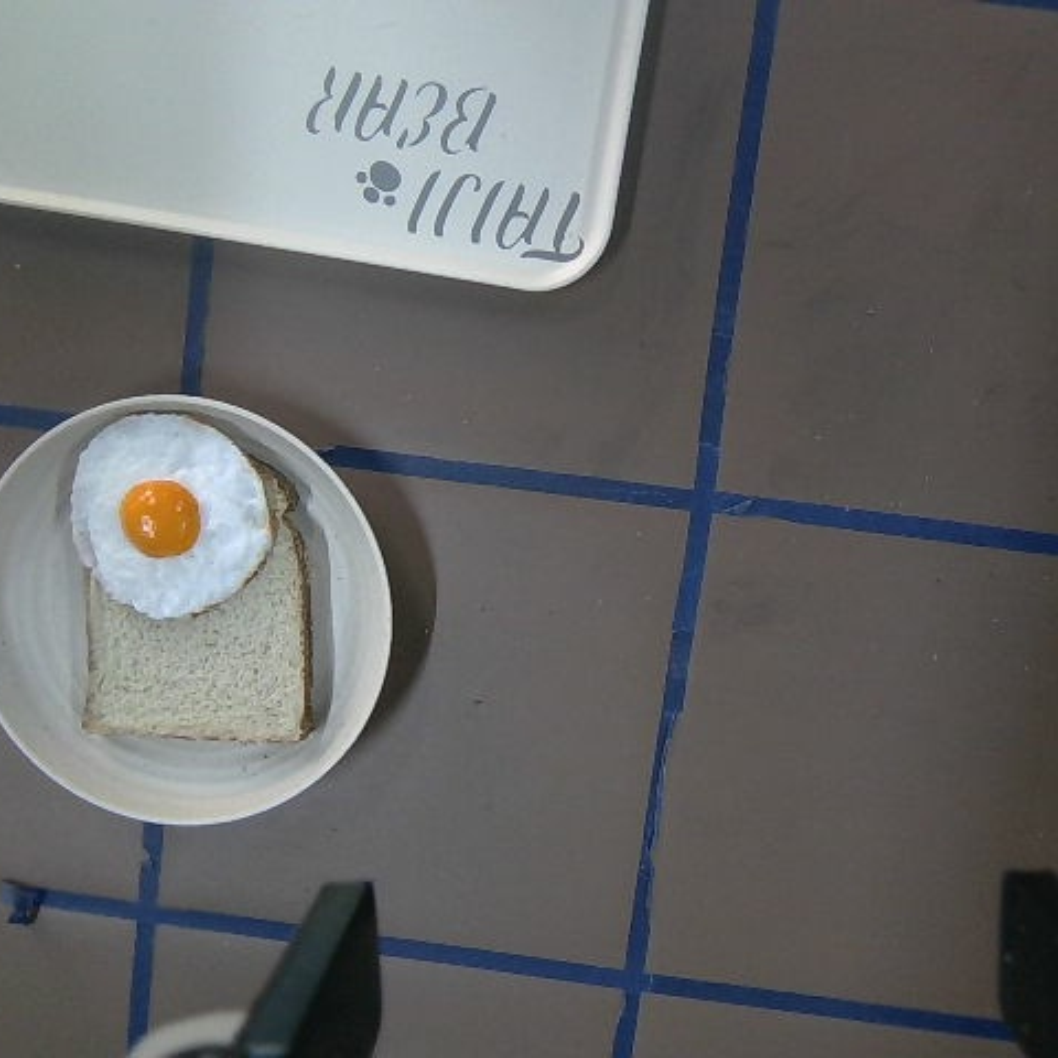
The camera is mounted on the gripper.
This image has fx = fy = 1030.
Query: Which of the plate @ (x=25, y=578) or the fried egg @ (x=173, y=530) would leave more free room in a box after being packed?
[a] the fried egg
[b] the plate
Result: [a] the fried egg
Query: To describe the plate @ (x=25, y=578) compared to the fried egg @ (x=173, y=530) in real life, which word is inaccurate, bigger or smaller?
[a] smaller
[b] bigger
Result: [a] smaller
